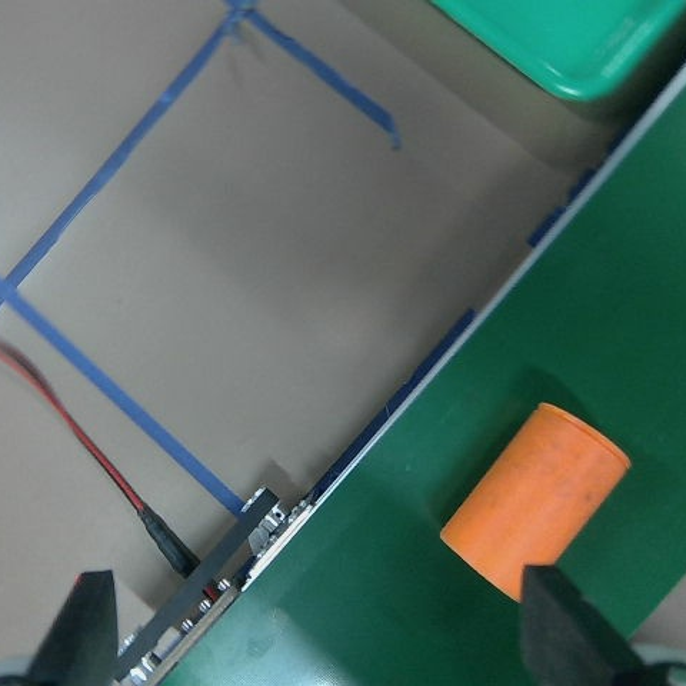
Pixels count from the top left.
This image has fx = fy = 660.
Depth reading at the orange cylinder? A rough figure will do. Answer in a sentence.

The orange cylinder lies at roughly 0.30 m from the camera.

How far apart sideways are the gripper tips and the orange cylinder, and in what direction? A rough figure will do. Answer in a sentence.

I need to move sideways to line up with the orange cylinder, and the move is 0.12 m right.

